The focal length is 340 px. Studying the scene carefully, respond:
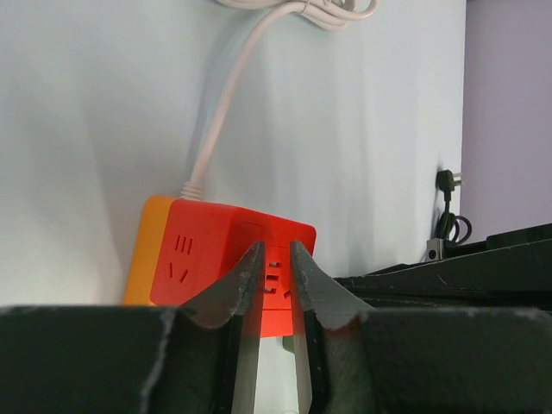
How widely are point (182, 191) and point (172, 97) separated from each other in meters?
0.06

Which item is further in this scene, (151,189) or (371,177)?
(371,177)

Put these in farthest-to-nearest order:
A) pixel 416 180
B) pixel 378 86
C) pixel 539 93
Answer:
1. pixel 539 93
2. pixel 416 180
3. pixel 378 86

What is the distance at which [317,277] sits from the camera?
9.9cm

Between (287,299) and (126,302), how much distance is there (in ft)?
0.32

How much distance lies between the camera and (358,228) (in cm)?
39.3

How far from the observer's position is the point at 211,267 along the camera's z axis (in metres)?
0.14

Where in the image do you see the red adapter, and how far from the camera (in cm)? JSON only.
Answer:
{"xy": [203, 254], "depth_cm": 14.1}

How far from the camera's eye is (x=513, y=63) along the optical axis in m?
0.61

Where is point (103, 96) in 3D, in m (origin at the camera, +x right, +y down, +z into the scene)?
(-0.091, -0.057, 0.174)

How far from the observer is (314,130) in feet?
1.03

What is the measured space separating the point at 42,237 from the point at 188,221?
0.241 feet

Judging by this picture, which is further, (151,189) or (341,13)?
(341,13)

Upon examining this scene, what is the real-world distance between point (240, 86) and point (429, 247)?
1.458 ft

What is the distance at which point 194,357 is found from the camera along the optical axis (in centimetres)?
4.3

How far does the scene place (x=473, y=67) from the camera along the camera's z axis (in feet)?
2.14

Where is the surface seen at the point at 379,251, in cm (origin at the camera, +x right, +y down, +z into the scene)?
(13.1, 5.8, 43.7)

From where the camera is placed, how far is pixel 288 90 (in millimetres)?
284
